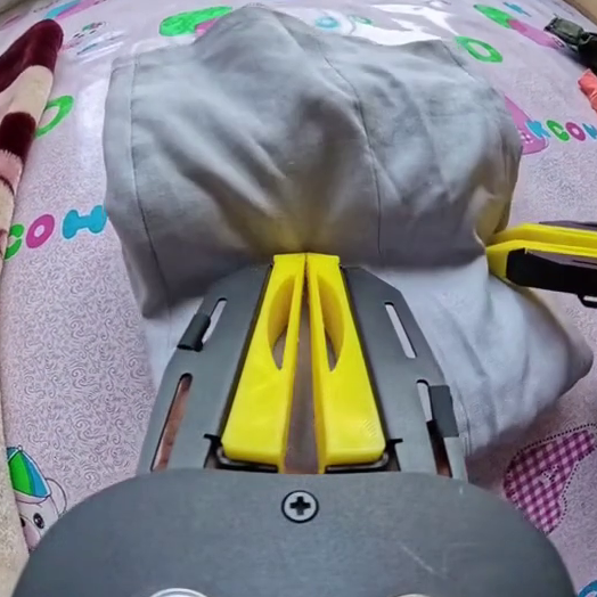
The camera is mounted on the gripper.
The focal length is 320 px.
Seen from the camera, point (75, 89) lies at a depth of 0.298 meters.
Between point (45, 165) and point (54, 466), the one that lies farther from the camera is point (45, 165).
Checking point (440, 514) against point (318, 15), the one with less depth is point (440, 514).
